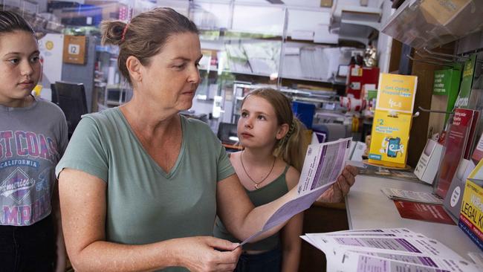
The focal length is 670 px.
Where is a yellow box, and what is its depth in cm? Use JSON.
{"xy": [472, 207], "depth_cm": 142.7}
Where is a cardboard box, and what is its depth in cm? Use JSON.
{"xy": [429, 162], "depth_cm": 206.3}
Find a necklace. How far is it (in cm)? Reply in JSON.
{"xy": [250, 177], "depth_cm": 207.1}
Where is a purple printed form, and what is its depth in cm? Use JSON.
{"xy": [311, 180], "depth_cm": 140.4}
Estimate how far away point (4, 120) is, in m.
1.771
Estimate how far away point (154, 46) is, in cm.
153.8
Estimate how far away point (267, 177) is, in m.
2.056
